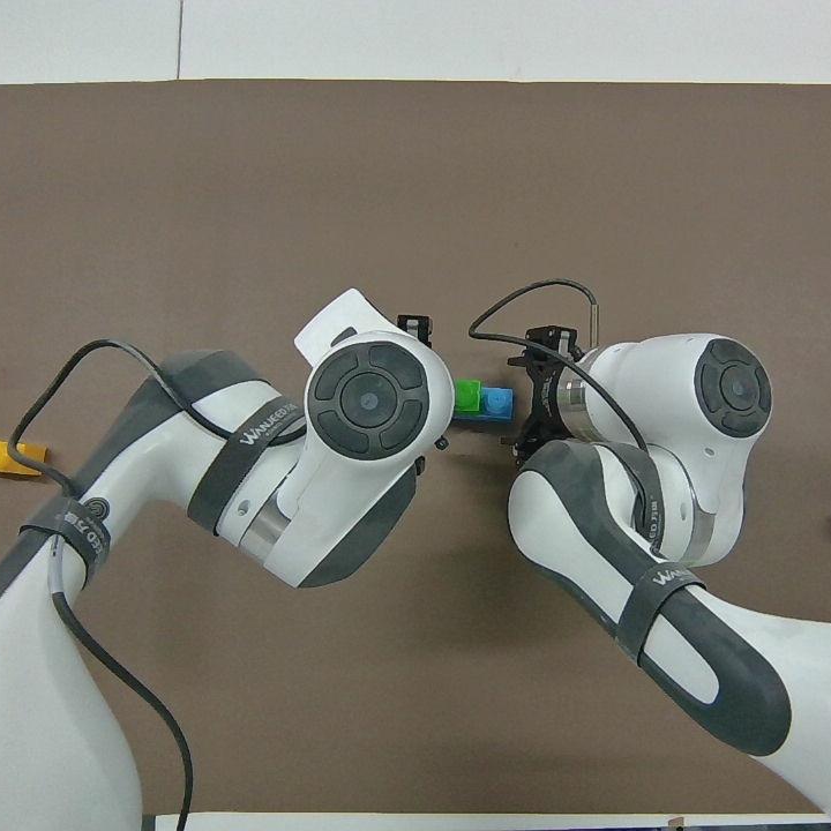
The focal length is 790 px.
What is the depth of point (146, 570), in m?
0.836
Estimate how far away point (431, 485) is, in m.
0.852
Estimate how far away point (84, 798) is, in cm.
35.1
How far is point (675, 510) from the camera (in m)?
0.553
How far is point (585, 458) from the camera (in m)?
0.543
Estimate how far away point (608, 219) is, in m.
0.882
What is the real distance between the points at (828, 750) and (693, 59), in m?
0.772
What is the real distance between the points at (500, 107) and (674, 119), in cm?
19.7
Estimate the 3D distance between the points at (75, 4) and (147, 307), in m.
0.375
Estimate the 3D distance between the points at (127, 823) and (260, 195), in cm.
68.7
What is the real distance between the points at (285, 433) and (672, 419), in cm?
26.0
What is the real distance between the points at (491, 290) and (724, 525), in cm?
41.3
